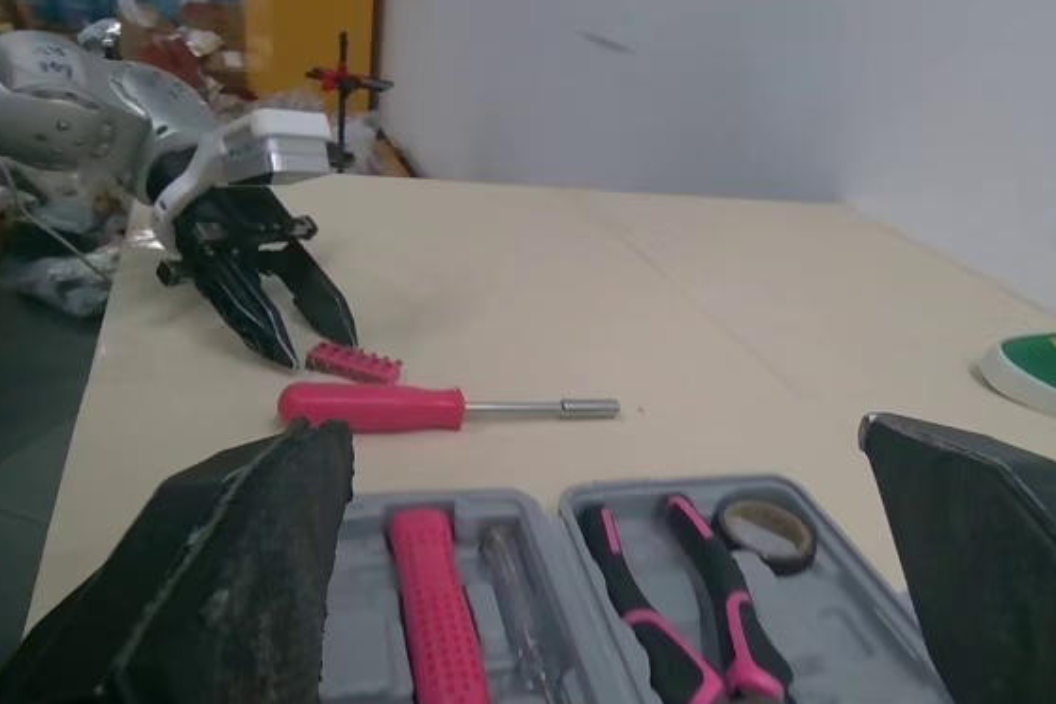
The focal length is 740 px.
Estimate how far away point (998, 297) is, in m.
0.71
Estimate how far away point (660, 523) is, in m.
0.31
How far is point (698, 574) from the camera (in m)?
0.29
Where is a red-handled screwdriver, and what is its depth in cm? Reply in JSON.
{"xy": [374, 410], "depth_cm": 35.0}
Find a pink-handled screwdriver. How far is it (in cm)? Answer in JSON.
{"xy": [440, 633], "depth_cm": 23.4}
